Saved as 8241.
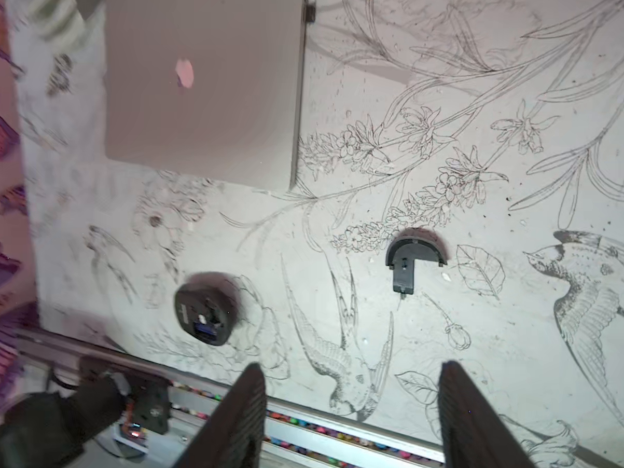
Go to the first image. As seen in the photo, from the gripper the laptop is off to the left.
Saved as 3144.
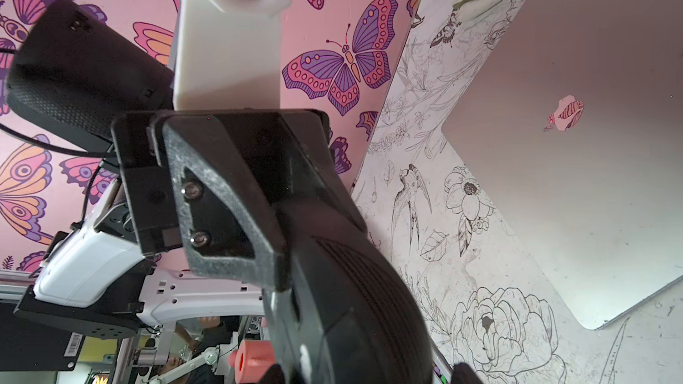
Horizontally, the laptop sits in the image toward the right.
